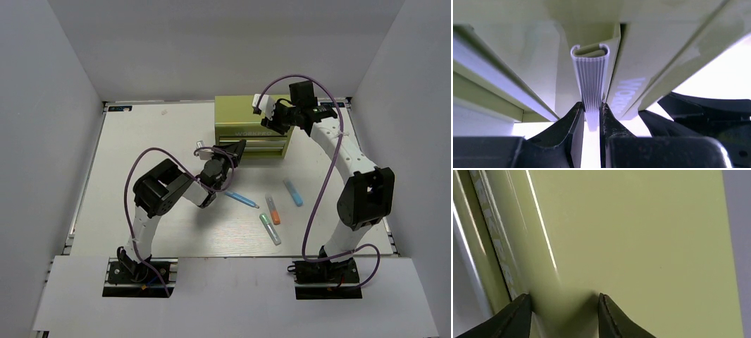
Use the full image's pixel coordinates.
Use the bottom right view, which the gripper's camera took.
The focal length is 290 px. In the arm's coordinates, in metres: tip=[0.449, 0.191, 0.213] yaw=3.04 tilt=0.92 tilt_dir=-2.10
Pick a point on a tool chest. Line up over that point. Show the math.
Tool chest: pixel (621, 197)
Spot straight below the gripper: (564, 300)
Gap right in the image ≈ 0.026 m
Gap up in the image ≈ 0.053 m
Image right, in the arm's axes = (cos(yaw), sin(yaw)) = (cos(3.04), sin(3.04)) = (-0.995, 0.101)
Image up, in the arm's axes = (-sin(yaw), cos(yaw)) = (-0.101, -0.995)
Move = gap right × image right + gap up × image up = 0.026 × (-0.995, 0.101) + 0.053 × (-0.101, -0.995) = (-0.031, -0.050) m
Goal = tip + move = (0.449, 0.191) + (-0.031, -0.050) = (0.418, 0.141) m
Length of the move = √((-0.031)² + (-0.050)²) = 0.059 m
Lined up already (within 0.02 m)? 0.059 ≥ 0.02, so no
